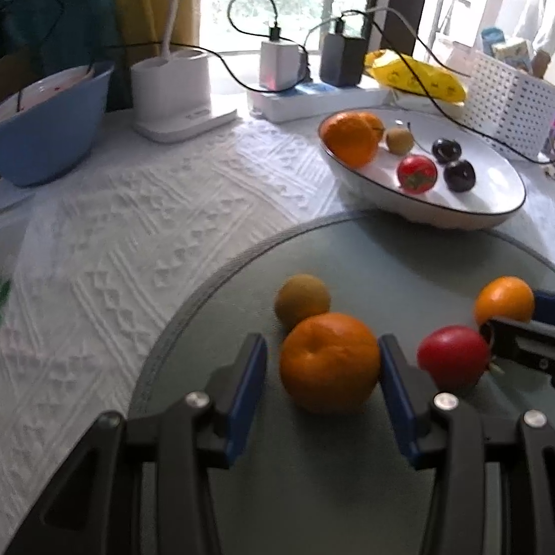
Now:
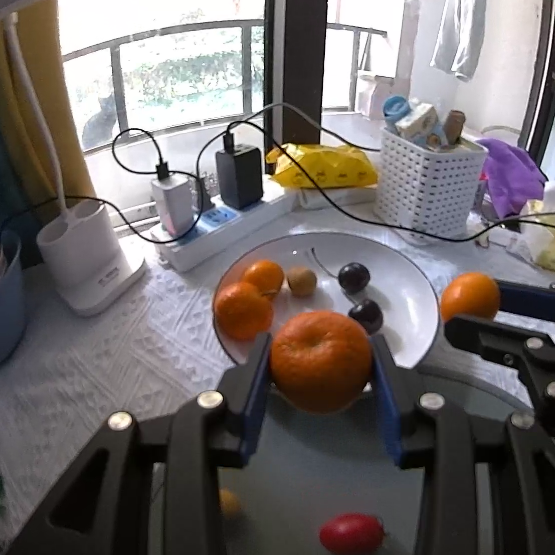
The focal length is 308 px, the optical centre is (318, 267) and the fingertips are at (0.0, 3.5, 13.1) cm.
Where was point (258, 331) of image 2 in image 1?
[363, 161]
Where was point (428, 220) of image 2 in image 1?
[509, 134]
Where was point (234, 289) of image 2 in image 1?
[345, 115]
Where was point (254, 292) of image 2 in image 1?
[365, 121]
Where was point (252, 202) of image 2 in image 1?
[350, 85]
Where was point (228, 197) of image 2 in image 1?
[328, 75]
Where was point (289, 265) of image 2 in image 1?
[389, 126]
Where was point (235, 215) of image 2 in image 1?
[333, 89]
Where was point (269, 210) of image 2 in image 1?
[365, 95]
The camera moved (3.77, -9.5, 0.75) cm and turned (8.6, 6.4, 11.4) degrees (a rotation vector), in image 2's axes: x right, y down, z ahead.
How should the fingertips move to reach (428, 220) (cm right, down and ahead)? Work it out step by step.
Match in image 1: (509, 134)
Lens distortion: too large to triangulate
Estimated depth ~ 31.9 cm
Right of the camera ~ 12.0 cm
Down from the camera ~ -5.1 cm
From the fingertips = (right, down, depth) - fingertips = (12.0, -5.1, 31.9) - (0.0, 3.5, 13.1) = (12.0, -8.6, 18.8) cm
Between the fingers? no
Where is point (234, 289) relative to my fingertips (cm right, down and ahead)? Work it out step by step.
Match in image 1: (345, 115)
Lens distortion: too large to triangulate
Estimated depth ~ 21.1 cm
Right of the camera ~ -5.9 cm
Down from the camera ~ 1.6 cm
From the fingertips = (right, down, depth) - fingertips = (-5.9, 1.6, 21.1) - (0.0, 3.5, 13.1) = (-5.9, -1.9, 8.0) cm
Between the fingers? no
